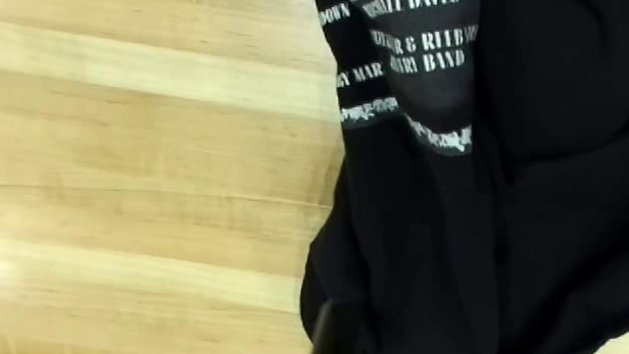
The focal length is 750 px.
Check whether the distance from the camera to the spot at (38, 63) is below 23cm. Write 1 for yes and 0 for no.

0

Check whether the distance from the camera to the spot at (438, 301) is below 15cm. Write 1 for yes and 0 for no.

0

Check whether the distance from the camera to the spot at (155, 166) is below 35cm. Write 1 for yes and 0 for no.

0

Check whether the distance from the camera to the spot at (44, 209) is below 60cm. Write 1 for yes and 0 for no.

1

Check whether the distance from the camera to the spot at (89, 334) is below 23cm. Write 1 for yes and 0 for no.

0

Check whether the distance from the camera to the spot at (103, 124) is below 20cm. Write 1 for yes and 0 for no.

0

